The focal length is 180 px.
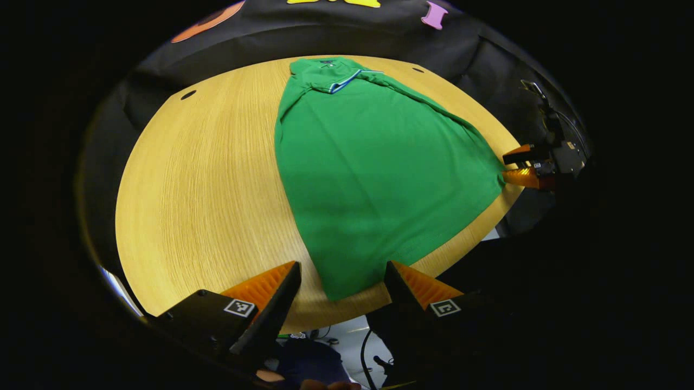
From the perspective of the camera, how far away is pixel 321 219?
0.145m

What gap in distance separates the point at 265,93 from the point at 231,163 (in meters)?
0.183

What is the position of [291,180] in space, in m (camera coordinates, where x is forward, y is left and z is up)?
(0.157, 0.051, 0.019)

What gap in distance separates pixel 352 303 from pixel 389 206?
105 mm

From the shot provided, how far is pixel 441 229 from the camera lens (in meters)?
0.155

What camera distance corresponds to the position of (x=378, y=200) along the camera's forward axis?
160mm

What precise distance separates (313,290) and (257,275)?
0.154ft

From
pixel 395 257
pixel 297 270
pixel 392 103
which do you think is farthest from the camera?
pixel 392 103

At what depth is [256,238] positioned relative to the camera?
0.424 feet

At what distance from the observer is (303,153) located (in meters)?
0.173

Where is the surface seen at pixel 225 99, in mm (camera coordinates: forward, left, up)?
(218, 229, 214)

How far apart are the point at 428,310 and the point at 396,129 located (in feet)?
0.755

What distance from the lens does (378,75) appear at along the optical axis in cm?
28.4

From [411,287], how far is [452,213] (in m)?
0.115

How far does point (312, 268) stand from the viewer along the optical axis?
0.127m

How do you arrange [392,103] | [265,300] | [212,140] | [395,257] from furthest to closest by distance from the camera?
[392,103] > [212,140] > [395,257] > [265,300]

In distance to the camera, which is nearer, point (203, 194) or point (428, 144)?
point (203, 194)

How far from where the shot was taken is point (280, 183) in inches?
6.12

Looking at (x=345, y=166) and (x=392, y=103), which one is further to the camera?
(x=392, y=103)

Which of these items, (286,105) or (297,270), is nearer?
(297,270)

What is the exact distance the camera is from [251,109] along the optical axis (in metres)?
0.204

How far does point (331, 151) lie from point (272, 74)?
0.329m

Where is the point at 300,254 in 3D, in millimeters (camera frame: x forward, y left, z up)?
(130, 36, -53)
